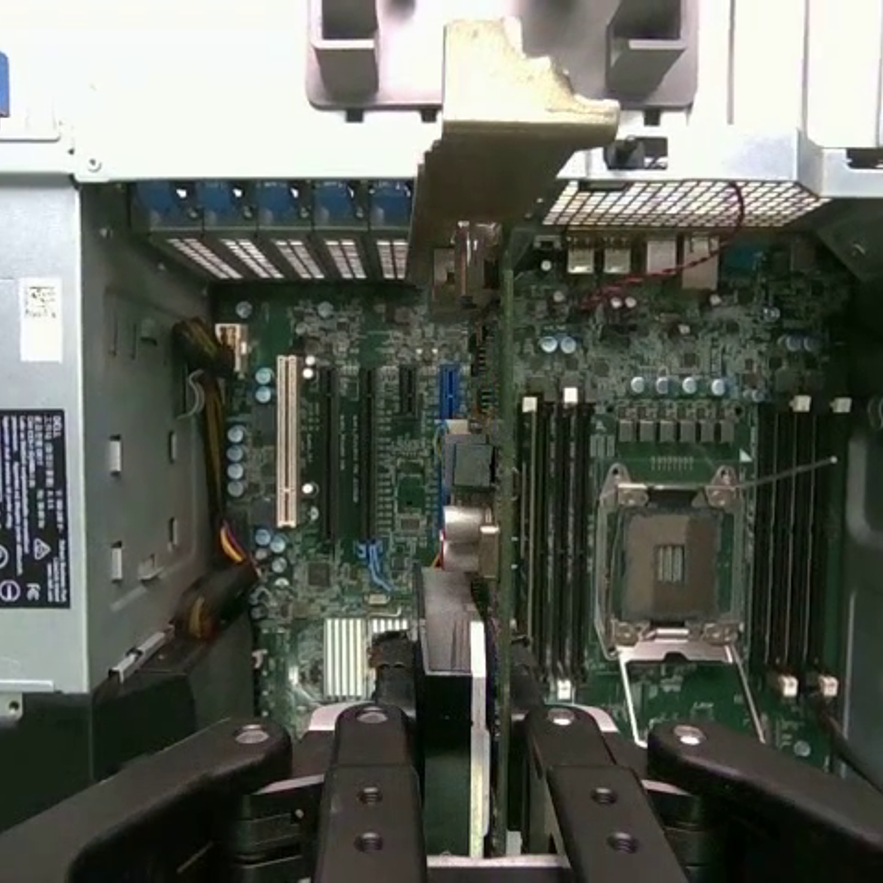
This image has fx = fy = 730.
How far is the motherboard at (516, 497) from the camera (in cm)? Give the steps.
Physical span ≈ 31.9 cm
Opposite edges: (226, 493), (840, 502)
Span in the image = √((840 − 226)² + (502 − 493)²) = 614 px
Depth = focal length × physical span ÷ span in the image = 730 × 31.9 ÷ 614 = 37.9 cm
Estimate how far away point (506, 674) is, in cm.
12.0
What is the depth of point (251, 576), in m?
0.331
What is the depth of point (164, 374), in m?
0.309
